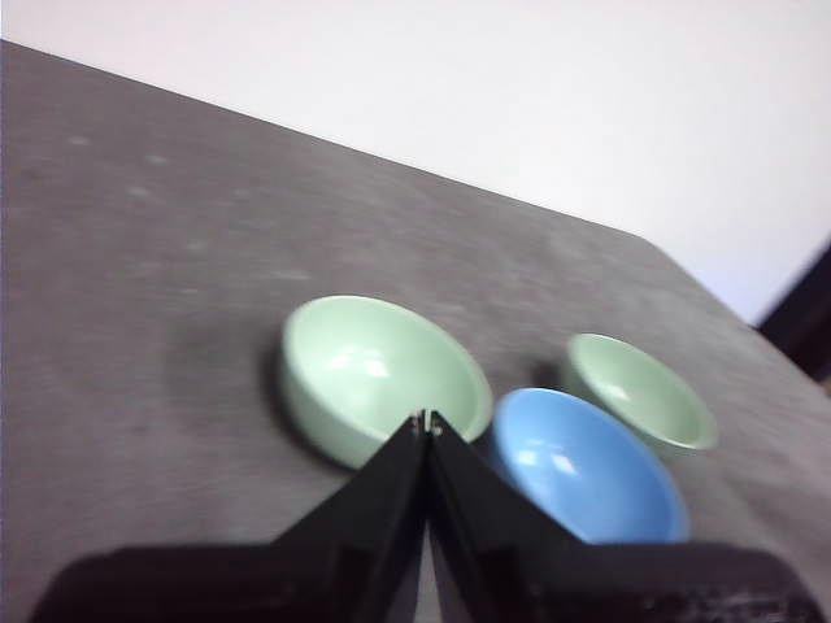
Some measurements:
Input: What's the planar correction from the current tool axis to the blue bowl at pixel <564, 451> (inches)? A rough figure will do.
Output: The alignment correction needed for the blue bowl at pixel <564, 451> in gripper coordinates is 4 inches to the right and 7 inches down.
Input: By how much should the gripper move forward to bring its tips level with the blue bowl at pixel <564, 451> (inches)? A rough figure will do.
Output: Still 10 inches.
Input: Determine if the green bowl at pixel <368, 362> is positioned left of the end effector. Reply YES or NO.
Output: YES
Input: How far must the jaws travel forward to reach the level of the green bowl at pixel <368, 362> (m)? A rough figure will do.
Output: 0.27 metres more.
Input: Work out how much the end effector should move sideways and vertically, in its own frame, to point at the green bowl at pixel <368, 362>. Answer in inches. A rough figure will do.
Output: Go 2 inches to the left and 4 inches down.
